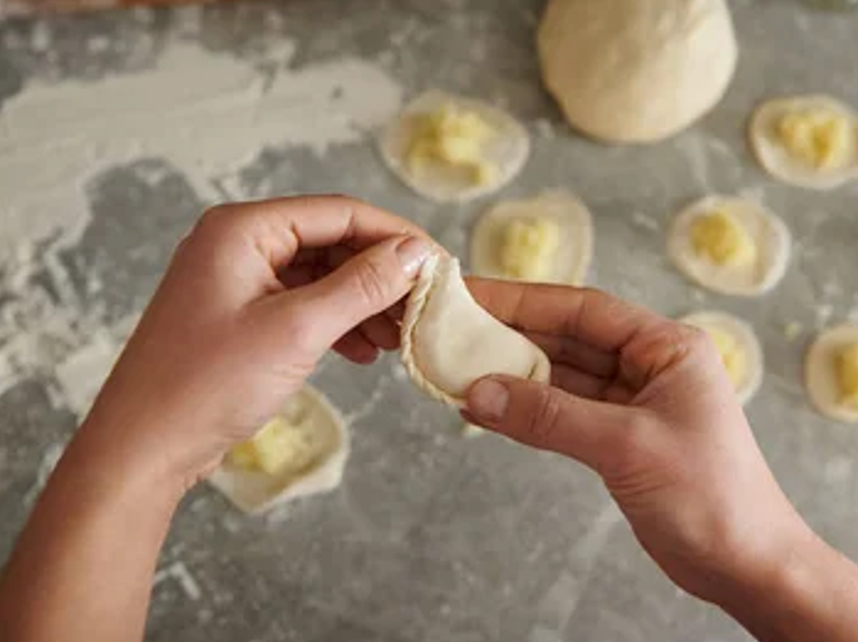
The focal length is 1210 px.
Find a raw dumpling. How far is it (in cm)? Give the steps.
Pixel: (458, 338)
Opposite edges: (409, 296), (544, 382)
Apparent size = √((544 − 409)² + (382 − 296)²) = 160 px
True size ≈ 7.0 cm
Distance = focal length × true size ÷ apparent size = 1210 × 7.0 ÷ 160 = 52.9 cm
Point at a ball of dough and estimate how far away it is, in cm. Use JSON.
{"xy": [637, 45], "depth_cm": 67.4}
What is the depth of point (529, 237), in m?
0.660
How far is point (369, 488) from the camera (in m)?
0.616
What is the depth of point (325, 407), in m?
0.630
